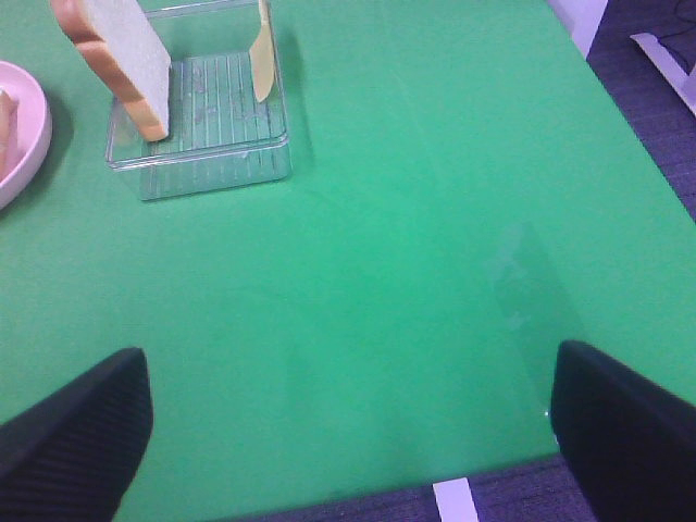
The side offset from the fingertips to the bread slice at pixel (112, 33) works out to 163 millimeters to the left.
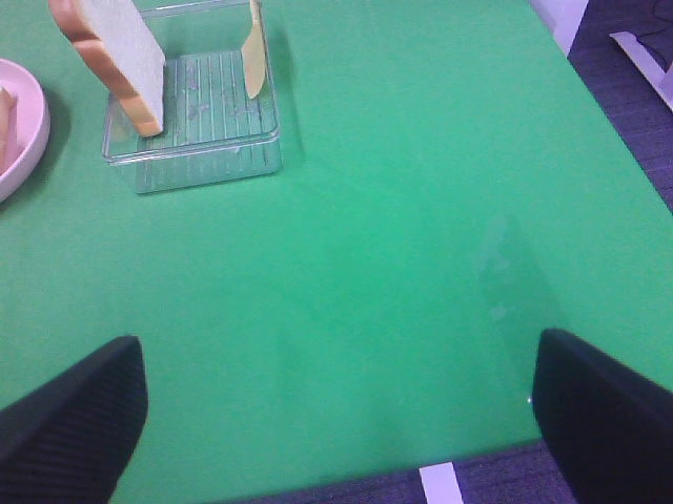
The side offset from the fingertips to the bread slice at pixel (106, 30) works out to 163 millimeters to the left.
